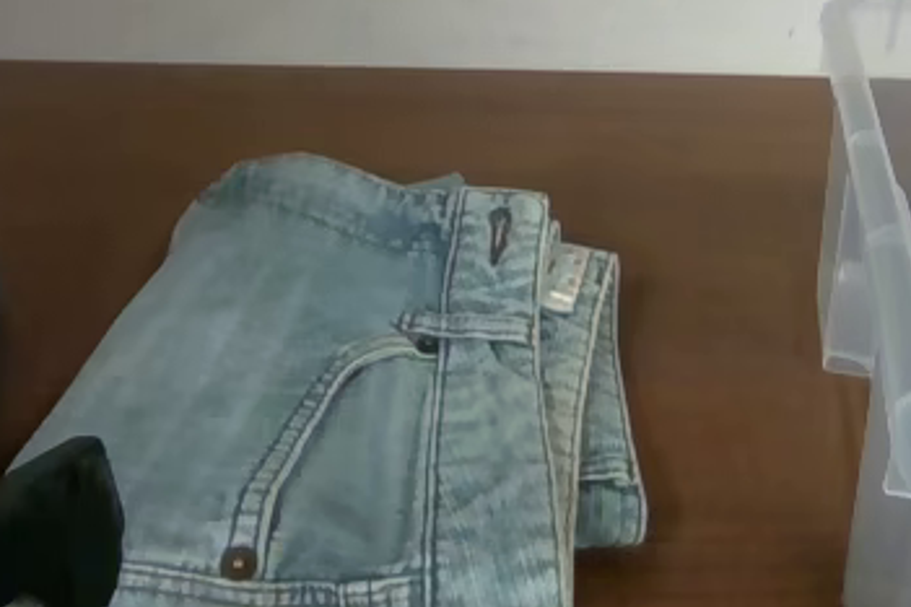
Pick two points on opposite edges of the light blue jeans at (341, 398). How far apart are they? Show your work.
Real span: about 19.7 cm
Opposite edges: (63, 398), (621, 398)
Apparent span = 621 - 63 = 558 px
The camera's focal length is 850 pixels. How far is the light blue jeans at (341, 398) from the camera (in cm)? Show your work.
Depth = focal length * real span / apparent span = 850 * 19.7 / 558 = 30.0 cm
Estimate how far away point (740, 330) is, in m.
0.38
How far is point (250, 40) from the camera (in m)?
0.64
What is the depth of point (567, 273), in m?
0.36
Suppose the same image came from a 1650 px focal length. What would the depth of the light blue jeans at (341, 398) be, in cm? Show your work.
Depth = focal length * real span / apparent span = 1650 * 19.7 / 558 = 58.3 cm
